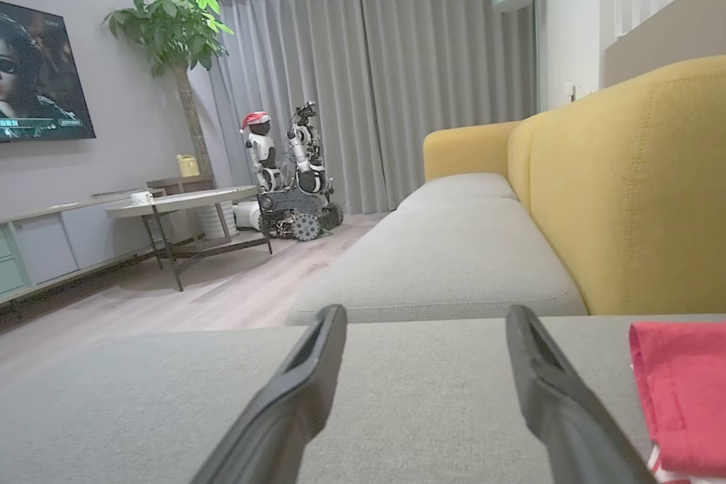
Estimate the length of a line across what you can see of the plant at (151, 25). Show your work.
Actual size: about 71.6 cm
Edge pixels: (110, 30), (216, 18)
Apparent size = sqrt((216 - 110)^2 + (30 - 18)^2) = 107 px
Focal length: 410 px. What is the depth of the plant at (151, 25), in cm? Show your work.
Depth = focal length * actual size / apparent size = 410 * 71.6 / 107 = 274.4 cm
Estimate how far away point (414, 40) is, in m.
3.44
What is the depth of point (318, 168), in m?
3.07
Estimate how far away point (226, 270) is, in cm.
242.1
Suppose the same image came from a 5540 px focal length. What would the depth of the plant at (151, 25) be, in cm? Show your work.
Depth = focal length * actual size / apparent size = 5540 * 71.6 / 107 = 3707.1 cm
